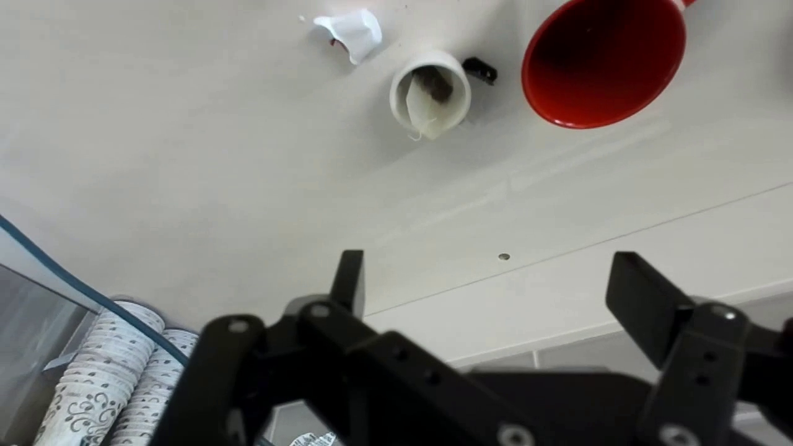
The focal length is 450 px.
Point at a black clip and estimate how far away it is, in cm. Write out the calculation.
Pixel: (479, 69)
Opposite edges: (464, 60), (496, 78)
Size in the image = √((496 - 464)² + (78 - 60)²) = 37 px
True size ≈ 3.2 cm
Distance from the camera = focal length · true size / size in the image = 450 · 3.2 / 37 = 38.9 cm
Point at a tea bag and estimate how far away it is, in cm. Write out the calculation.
Pixel: (424, 111)
Opposite edges: (406, 100), (447, 105)
Size in the image = √((447 - 406)² + (105 - 100)²) = 41 px
True size ≈ 3.5 cm
Distance from the camera = focal length · true size / size in the image = 450 · 3.5 / 41 = 38.4 cm
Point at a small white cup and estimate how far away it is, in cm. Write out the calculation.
Pixel: (461, 102)
Opposite edges: (395, 117), (465, 73)
Size in the image = √((465 - 395)² + (117 - 73)²) = 83 px
True size ≈ 6.3 cm
Distance from the camera = focal length · true size / size in the image = 450 · 6.3 / 83 = 34.2 cm
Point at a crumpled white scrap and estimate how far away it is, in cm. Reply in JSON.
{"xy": [356, 33], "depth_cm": 34.4}
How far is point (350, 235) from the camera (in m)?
0.55
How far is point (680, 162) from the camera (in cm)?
44.8
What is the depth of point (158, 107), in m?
0.43
